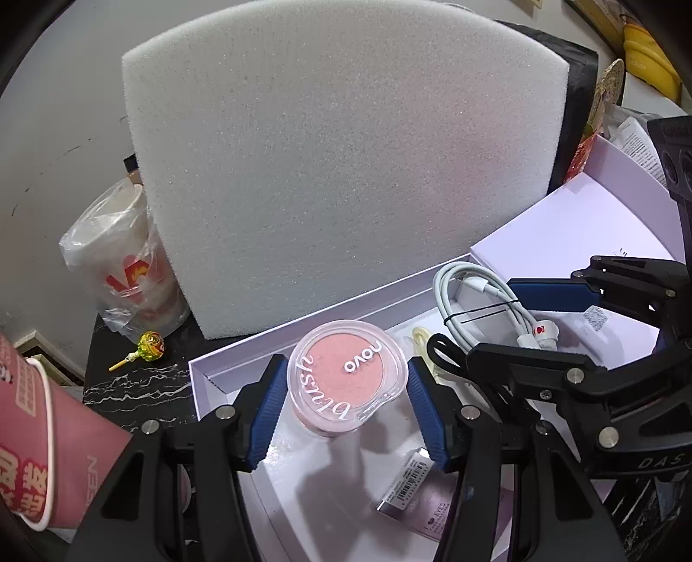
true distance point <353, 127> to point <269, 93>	5cm.
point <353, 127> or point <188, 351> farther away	Point <188, 351>.
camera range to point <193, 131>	11cm.
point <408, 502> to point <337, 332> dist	11cm.
